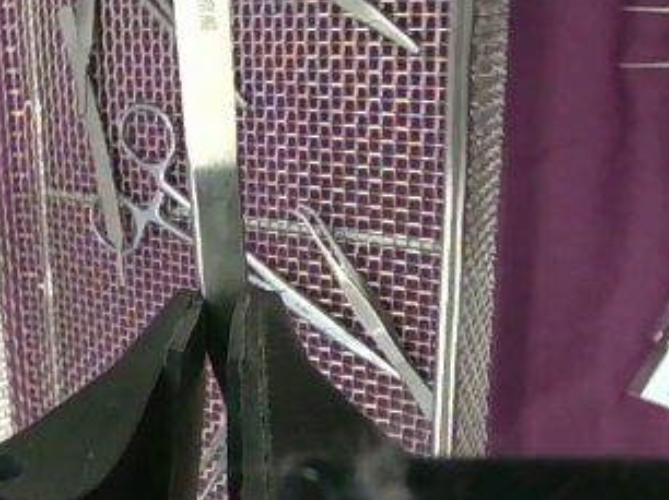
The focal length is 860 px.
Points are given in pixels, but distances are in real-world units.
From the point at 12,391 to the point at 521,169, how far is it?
11.79 inches

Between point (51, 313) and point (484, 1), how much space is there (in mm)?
272

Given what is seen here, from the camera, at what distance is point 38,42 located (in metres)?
0.381

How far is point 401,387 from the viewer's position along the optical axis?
338 millimetres

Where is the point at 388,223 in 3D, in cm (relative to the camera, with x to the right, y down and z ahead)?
(2.0, -1.0, 32.7)

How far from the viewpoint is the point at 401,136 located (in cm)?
31.6

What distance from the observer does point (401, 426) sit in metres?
0.342

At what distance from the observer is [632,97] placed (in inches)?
10.88

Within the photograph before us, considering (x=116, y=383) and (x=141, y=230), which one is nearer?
(x=116, y=383)

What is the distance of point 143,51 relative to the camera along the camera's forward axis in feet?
1.159

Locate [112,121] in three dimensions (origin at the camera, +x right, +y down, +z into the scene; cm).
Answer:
(-9.8, -5.7, 37.0)

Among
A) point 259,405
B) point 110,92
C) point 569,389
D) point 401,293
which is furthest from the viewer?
point 110,92

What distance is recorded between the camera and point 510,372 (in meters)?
0.318

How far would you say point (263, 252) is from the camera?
0.352 meters

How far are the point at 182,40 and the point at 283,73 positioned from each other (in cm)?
19.3

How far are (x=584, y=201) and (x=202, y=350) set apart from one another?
20.7 centimetres

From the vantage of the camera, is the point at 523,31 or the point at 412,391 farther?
the point at 412,391

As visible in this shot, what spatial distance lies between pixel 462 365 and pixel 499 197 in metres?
0.068

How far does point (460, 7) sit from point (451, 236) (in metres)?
0.063

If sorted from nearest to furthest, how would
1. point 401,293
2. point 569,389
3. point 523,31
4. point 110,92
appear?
point 523,31, point 569,389, point 401,293, point 110,92

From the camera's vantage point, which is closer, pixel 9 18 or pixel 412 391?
pixel 412 391

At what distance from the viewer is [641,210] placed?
283mm

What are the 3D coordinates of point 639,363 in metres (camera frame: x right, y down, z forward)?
(0.101, 0.037, 0.295)
